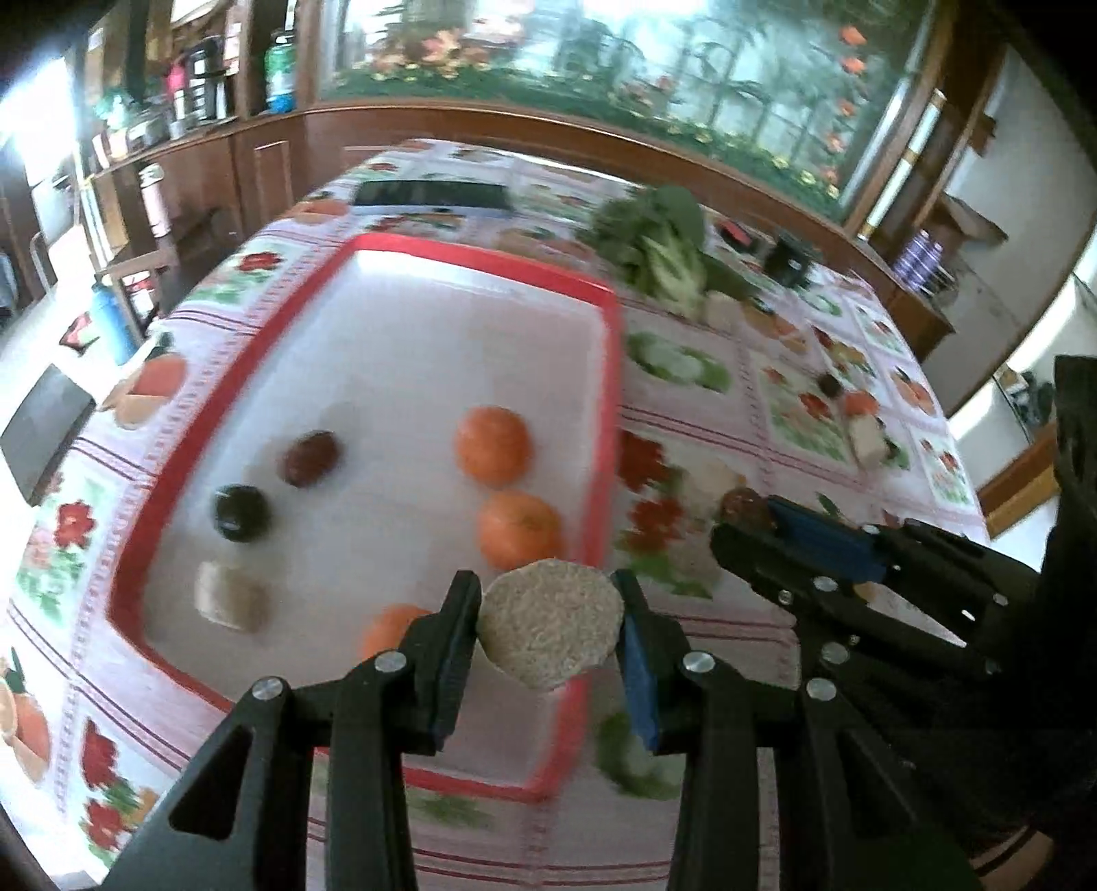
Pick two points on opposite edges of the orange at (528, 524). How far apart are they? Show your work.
Real span ≈ 3.3 cm
Opposite edges: (478, 537), (559, 517)
Span in pixels = √((559 − 478)² + (537 − 517)²) = 83 px
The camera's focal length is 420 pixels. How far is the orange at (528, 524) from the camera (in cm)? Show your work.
Depth = focal length × real span / span in pixels = 420 × 3.3 / 83 = 16.7 cm
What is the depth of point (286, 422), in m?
0.191
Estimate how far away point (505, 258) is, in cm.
26.2
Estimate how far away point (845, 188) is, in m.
0.857
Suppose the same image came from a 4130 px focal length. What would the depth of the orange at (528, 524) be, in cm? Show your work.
Depth = focal length × real span / span in pixels = 4130 × 3.3 / 83 = 164.2 cm
